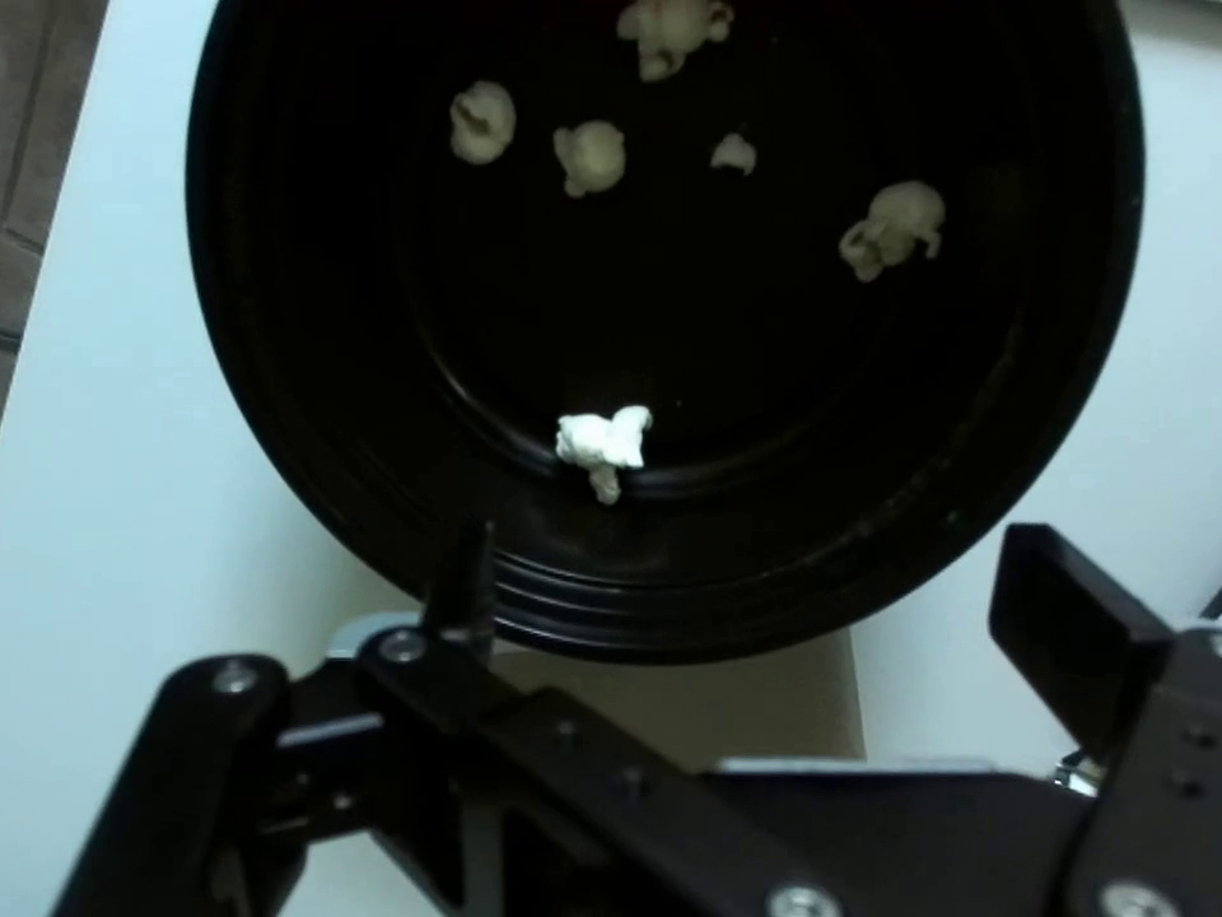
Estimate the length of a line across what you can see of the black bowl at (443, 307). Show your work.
Actual span ≈ 17.9 cm
Opposite edges: (210, 331), (1113, 331)
Span in pixels = 1113 - 210 = 903 px
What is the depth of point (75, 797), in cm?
32.7
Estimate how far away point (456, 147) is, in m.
0.219
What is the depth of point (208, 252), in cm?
19.3
